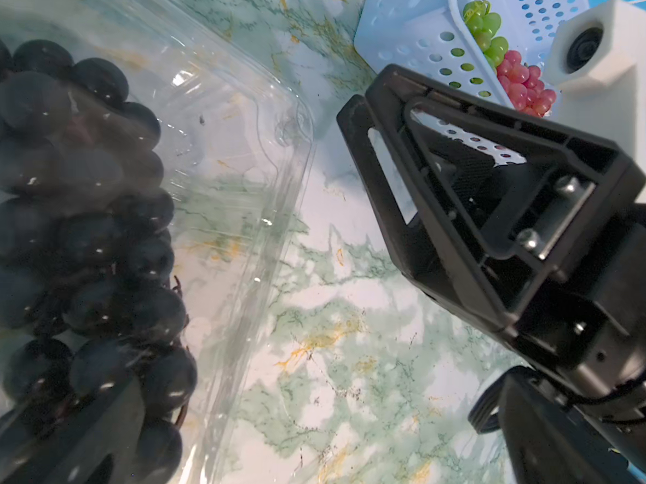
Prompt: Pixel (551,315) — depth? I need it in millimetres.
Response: 125

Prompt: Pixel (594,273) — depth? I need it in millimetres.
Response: 115

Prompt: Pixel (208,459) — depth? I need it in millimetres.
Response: 203

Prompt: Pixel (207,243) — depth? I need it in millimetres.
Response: 190

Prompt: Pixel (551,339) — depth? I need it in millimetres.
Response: 125

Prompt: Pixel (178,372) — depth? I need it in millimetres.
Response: 130

